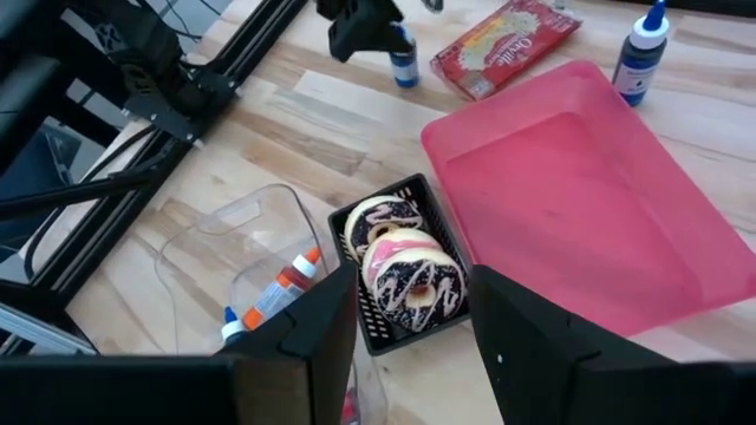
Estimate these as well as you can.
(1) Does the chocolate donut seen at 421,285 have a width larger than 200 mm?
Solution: no
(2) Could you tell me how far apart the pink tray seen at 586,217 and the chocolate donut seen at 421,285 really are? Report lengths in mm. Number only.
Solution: 185
